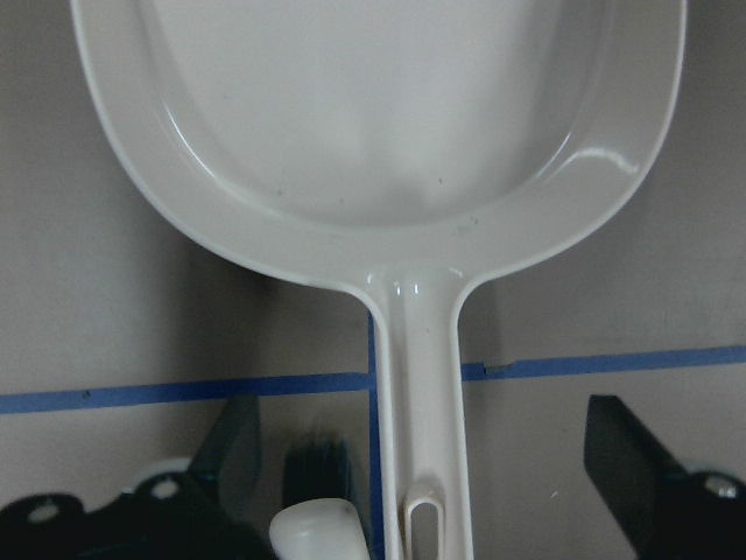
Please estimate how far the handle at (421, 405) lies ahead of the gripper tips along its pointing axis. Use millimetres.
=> 37
